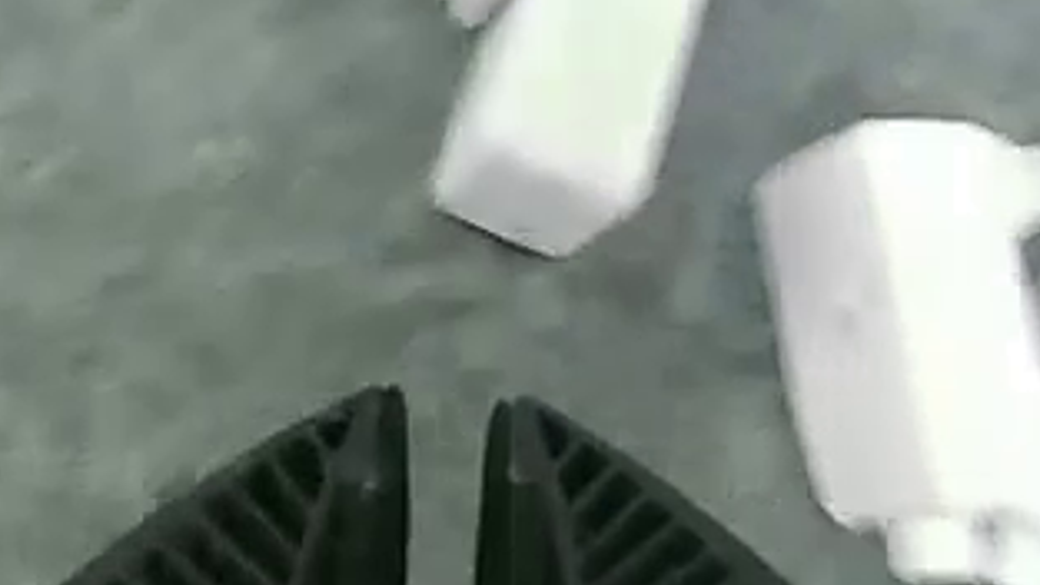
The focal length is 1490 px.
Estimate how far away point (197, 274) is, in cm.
18.0
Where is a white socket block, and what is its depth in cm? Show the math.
Location: (563, 121)
Opposite edges: (506, 7), (686, 67)
Apparent size = √((686 - 506)² + (67 - 7)²) = 190 px
Physical size ≈ 2.2 cm
Depth = focal length · physical size / apparent size = 1490 · 2.2 / 190 = 17.3 cm
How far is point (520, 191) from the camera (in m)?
0.180
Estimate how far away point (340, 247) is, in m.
0.187
